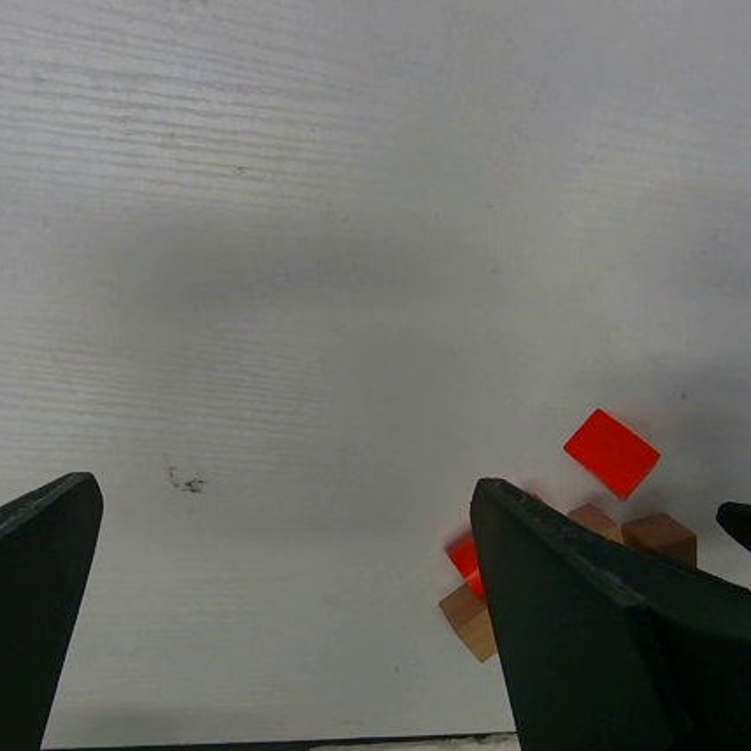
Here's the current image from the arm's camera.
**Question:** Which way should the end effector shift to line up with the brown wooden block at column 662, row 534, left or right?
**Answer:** Right.

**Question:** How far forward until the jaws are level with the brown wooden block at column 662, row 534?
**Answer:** 8.2 centimetres.

